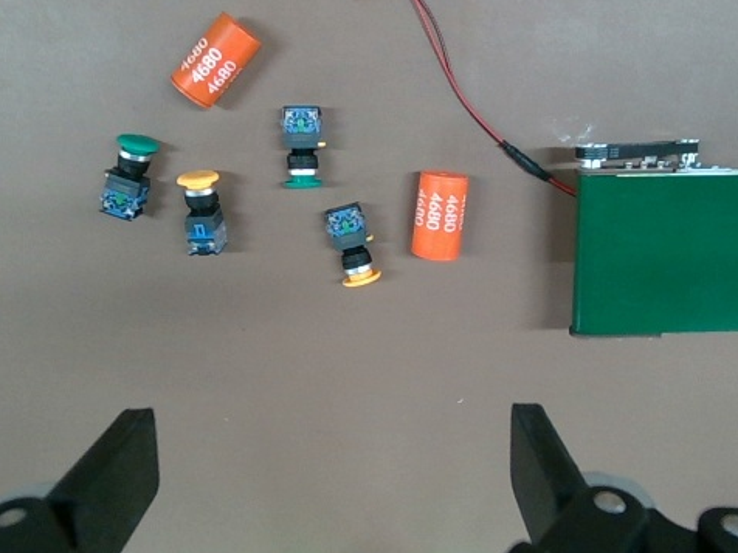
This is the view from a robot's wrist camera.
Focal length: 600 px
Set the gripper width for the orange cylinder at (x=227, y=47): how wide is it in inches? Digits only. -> 2
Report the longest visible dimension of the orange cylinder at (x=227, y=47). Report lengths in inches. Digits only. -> 3
